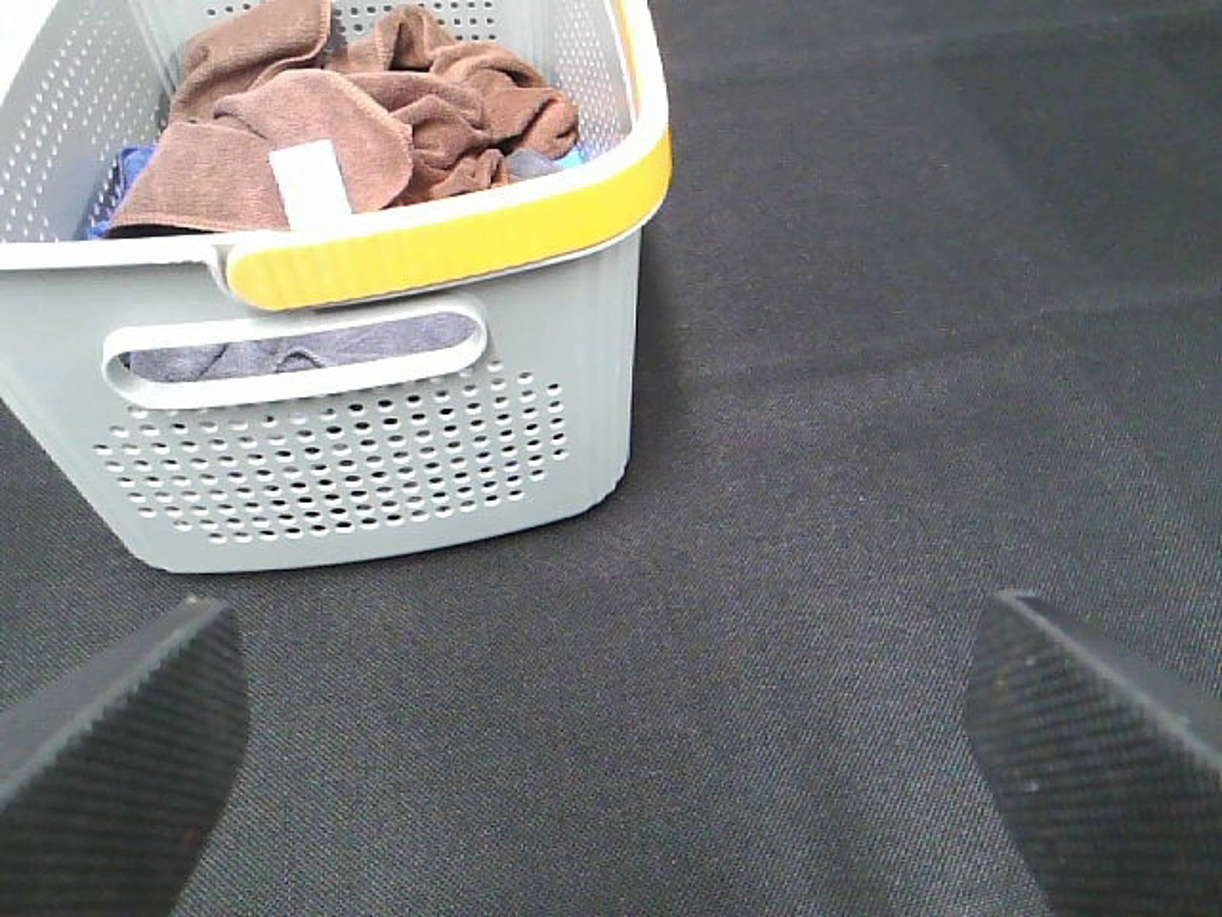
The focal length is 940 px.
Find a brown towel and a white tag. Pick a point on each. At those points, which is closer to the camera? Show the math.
Brown towel: at (422, 113), depth ~ 45.5 cm
White tag: at (312, 190), depth ~ 40.5 cm
Depths: 40.5 < 45.5
Closer: white tag
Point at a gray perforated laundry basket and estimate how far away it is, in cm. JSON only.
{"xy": [493, 434], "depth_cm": 37.0}
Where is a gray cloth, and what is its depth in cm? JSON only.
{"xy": [434, 333], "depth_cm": 38.4}
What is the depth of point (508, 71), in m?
0.56
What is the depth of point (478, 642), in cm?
39.8
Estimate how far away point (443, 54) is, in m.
0.56
